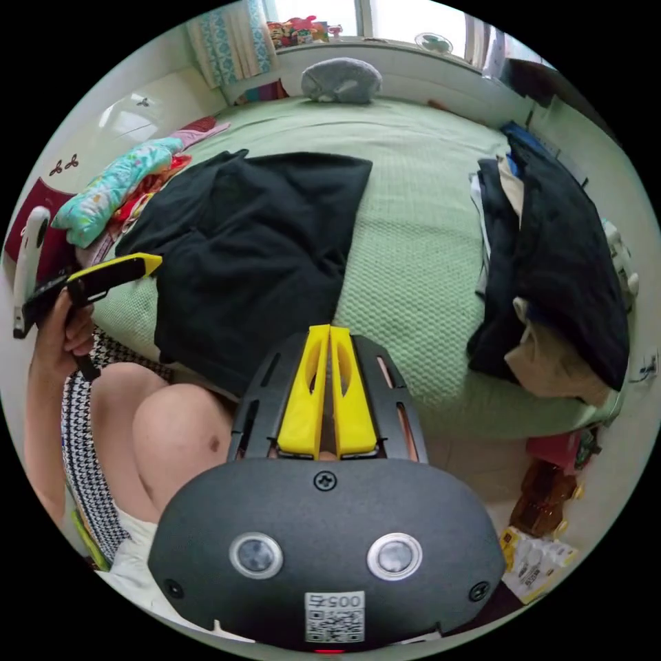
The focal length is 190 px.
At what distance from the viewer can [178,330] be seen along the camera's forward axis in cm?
20.7

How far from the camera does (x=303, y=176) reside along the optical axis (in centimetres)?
22.2

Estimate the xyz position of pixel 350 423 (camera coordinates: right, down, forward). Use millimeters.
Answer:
(7, 33, 66)

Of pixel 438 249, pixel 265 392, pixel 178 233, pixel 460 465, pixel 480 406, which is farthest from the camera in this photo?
pixel 460 465

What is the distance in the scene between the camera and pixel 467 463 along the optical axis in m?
0.485

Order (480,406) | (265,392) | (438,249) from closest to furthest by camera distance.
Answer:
(265,392) → (480,406) → (438,249)

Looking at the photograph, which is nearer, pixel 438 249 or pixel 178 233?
pixel 438 249

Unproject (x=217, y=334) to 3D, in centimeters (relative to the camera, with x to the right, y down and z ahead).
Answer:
(-12.9, 0.2, 19.4)

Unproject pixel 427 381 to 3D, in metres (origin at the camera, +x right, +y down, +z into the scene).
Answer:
(0.092, 0.046, 0.170)

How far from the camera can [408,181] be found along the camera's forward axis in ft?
0.776

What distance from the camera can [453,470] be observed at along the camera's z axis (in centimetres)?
48.6

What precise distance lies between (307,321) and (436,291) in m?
0.139

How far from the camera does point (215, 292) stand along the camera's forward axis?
0.202 metres

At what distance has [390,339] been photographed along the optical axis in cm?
18.2

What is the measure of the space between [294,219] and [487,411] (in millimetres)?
316

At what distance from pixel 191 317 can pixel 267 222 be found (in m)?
0.153

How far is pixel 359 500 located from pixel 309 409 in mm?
38

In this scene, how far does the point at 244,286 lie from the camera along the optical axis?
19.8 cm

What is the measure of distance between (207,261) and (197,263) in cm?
2.0

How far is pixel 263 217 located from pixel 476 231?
287 millimetres

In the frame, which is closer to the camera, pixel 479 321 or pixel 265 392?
pixel 265 392

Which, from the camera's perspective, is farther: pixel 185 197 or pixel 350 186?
pixel 185 197

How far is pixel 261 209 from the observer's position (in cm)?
21.4
